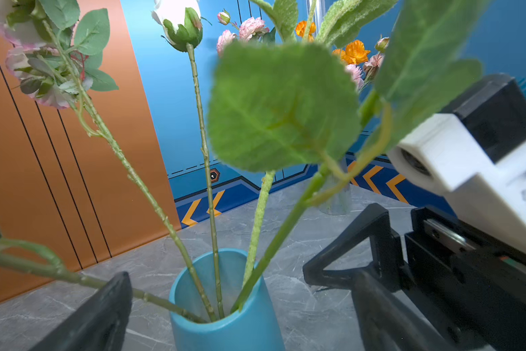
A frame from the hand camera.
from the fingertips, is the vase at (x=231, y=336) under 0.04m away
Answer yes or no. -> no
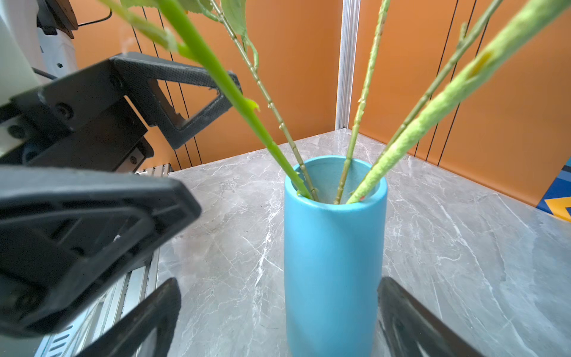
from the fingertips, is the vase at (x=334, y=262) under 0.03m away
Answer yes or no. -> no
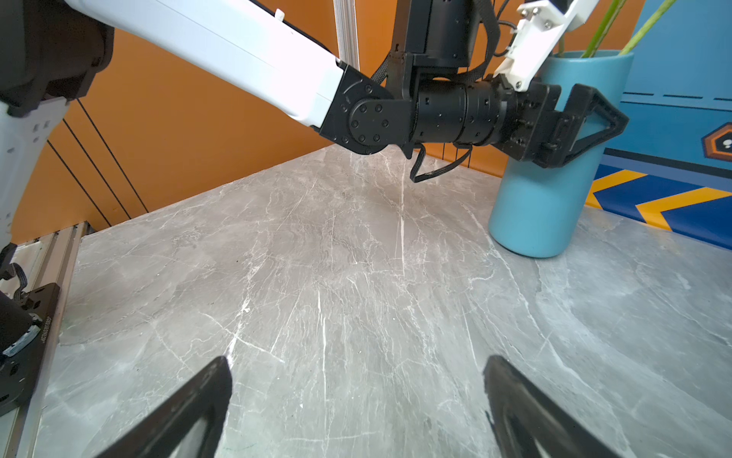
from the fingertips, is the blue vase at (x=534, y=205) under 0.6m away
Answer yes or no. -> yes
